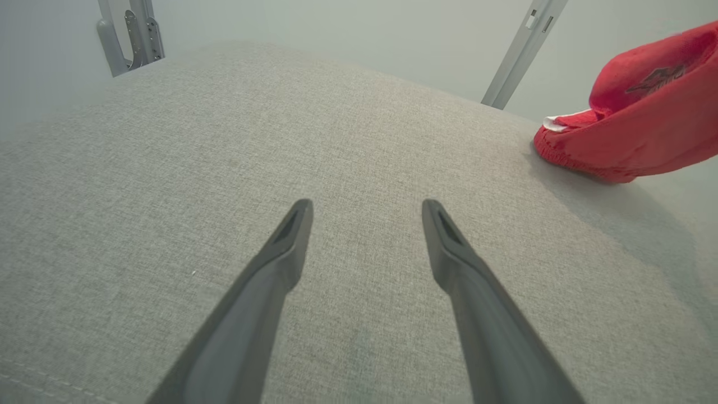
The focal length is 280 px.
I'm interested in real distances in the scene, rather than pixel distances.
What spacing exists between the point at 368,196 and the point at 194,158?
135mm

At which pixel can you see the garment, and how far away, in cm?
(645,128), 21.1 cm

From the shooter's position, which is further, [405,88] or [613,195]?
[405,88]

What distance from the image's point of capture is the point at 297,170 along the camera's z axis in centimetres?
21.7

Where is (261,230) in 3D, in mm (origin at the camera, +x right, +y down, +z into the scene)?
(-62, 23, 176)

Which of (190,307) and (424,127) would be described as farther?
(424,127)

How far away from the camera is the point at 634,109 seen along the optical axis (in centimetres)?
20.4

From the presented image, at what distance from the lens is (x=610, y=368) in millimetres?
160

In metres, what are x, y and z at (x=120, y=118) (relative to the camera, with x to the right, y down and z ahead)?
(-0.201, -0.064, 0.224)

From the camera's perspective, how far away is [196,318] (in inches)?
5.45

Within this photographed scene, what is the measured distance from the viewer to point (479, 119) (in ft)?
1.19

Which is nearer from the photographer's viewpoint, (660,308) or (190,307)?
(190,307)

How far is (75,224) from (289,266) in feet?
0.54

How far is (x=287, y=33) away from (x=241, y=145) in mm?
635

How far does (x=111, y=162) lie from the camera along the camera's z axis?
18.8 centimetres

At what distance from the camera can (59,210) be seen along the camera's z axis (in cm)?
15.7

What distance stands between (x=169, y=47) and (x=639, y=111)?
41.08 inches

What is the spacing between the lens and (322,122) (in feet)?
0.88
